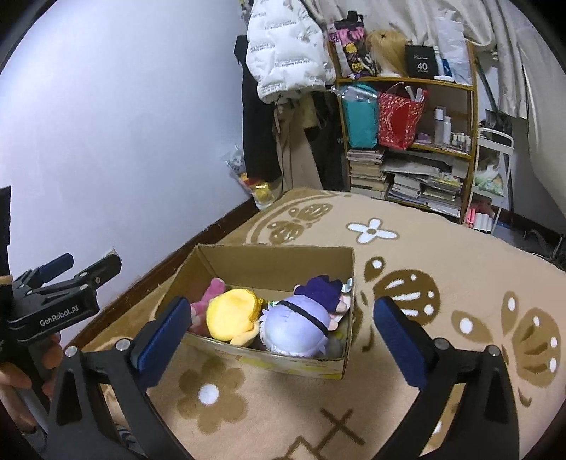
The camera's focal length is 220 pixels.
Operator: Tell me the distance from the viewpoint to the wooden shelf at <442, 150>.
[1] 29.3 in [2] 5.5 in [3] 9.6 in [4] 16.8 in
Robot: 1
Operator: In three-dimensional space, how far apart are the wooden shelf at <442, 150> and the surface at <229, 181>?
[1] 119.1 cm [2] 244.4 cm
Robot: 1
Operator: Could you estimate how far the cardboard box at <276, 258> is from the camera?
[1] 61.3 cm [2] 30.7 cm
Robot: 2
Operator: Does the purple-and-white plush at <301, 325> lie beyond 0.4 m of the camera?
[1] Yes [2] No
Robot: 2
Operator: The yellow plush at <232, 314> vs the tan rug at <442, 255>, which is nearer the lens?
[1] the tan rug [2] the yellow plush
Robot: 2
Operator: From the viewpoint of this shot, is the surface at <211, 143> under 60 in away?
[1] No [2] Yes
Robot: 2
